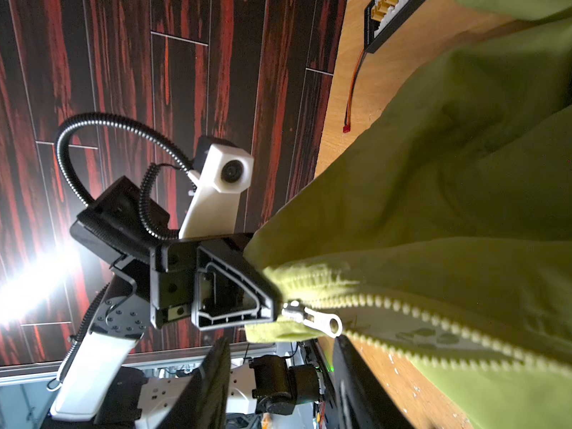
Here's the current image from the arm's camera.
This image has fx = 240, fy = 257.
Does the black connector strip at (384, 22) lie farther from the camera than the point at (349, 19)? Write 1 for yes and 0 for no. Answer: 0
